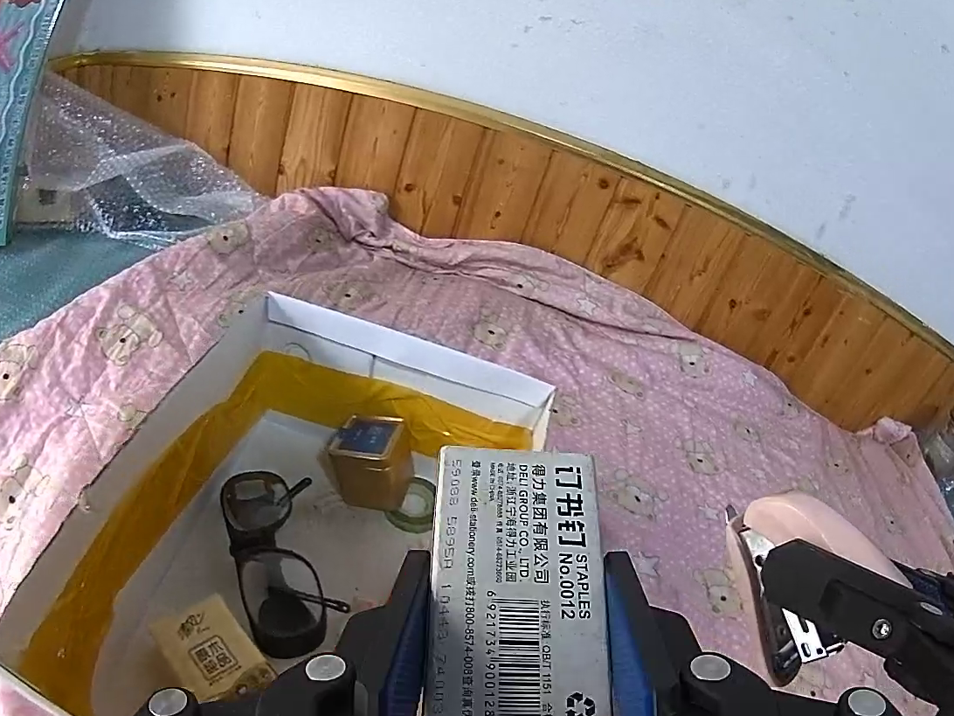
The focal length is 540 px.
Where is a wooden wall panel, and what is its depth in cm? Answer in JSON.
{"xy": [603, 202], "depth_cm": 64.6}
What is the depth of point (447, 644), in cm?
10.0
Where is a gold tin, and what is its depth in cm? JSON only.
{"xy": [365, 460], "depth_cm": 35.8}
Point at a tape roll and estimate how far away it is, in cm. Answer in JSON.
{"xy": [418, 512], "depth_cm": 39.9}
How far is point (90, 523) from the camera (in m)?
0.196
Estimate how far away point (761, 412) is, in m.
0.706
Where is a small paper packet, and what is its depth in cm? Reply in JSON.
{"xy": [210, 643], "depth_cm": 25.1}
